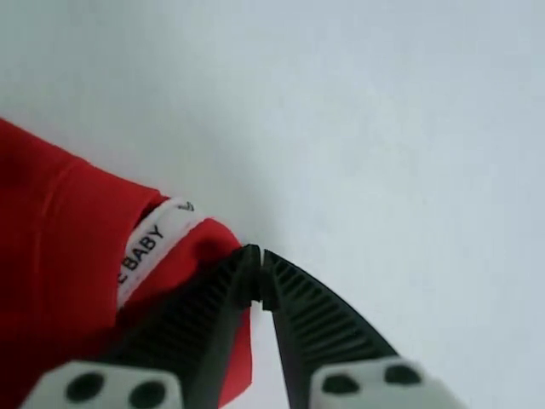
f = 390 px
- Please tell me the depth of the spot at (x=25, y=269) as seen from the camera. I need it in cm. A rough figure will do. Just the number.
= 10
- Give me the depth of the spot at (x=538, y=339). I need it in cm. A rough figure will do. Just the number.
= 17
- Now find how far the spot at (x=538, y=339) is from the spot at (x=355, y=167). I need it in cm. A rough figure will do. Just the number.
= 12
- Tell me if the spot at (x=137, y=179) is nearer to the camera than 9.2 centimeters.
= no
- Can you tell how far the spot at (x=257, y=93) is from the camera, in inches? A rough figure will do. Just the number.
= 5
